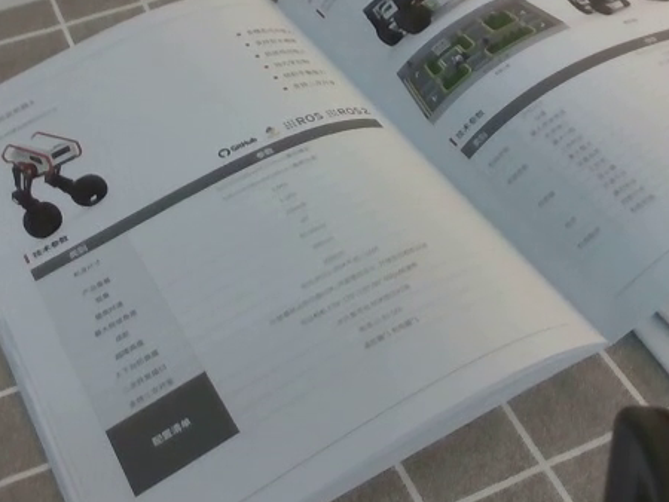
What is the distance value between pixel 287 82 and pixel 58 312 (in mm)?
172

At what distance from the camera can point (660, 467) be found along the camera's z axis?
0.304ft

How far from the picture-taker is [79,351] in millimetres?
387

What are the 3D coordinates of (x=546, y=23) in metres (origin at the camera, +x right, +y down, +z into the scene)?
(0.112, -0.121, 0.479)

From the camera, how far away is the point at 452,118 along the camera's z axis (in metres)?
0.461

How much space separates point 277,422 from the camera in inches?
14.08

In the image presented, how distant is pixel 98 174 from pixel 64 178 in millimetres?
18

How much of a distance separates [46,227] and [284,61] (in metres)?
0.157

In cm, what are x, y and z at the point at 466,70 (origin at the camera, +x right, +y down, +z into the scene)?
(6.8, -9.4, 46.8)

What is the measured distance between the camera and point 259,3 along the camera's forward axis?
538 millimetres

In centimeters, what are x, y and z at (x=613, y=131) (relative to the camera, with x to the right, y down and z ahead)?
(13.3, -5.7, 43.1)

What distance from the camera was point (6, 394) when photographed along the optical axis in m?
0.380

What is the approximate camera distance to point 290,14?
1.791 feet

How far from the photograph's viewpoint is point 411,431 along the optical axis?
35.3 cm

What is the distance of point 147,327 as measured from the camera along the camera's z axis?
39.0cm

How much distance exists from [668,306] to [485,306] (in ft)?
0.251

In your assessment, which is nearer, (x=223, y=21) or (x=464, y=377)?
(x=464, y=377)

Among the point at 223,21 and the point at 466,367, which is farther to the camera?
the point at 223,21

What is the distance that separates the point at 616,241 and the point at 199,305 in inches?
7.28

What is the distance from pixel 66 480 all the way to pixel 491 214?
22.2 cm
